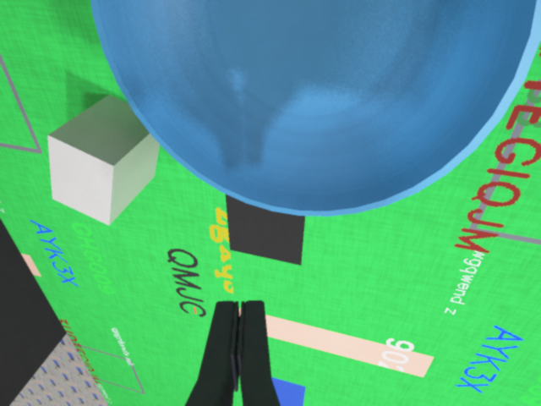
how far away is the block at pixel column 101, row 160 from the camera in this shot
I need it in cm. 17.0 cm
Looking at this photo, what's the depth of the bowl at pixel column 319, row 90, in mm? 166 mm
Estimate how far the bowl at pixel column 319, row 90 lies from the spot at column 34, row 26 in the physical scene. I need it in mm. 147 mm
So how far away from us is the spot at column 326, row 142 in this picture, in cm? 17.3 cm
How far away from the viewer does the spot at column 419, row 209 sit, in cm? 19.3 cm
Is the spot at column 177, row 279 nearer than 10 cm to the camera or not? no
